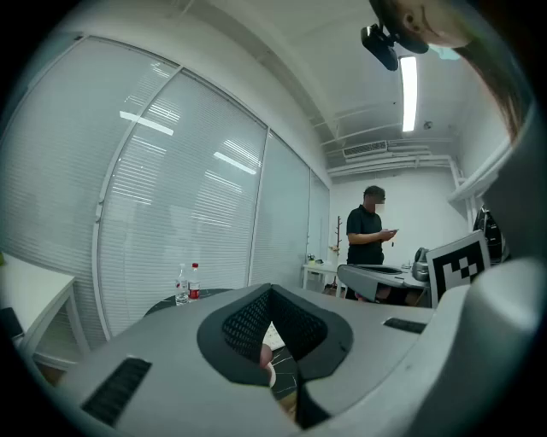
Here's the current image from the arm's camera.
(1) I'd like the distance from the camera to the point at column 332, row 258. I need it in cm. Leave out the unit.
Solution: 175
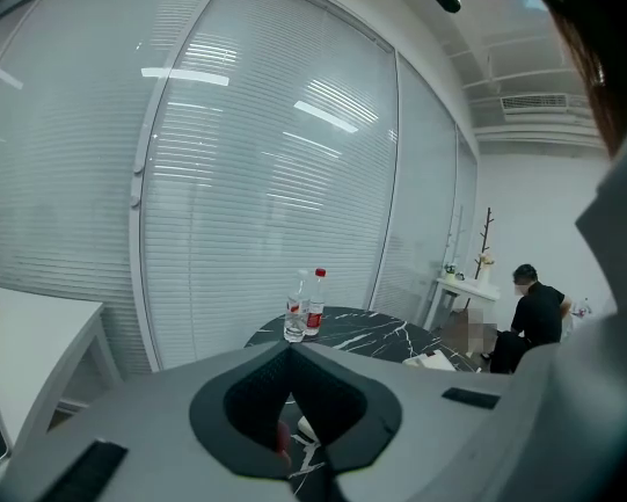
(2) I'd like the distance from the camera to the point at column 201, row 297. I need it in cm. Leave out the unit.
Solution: 53
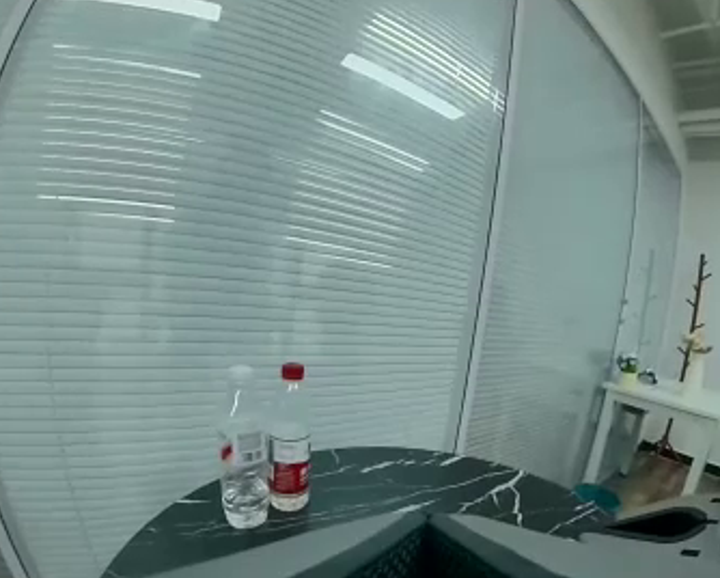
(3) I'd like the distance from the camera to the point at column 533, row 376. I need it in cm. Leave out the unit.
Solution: 98
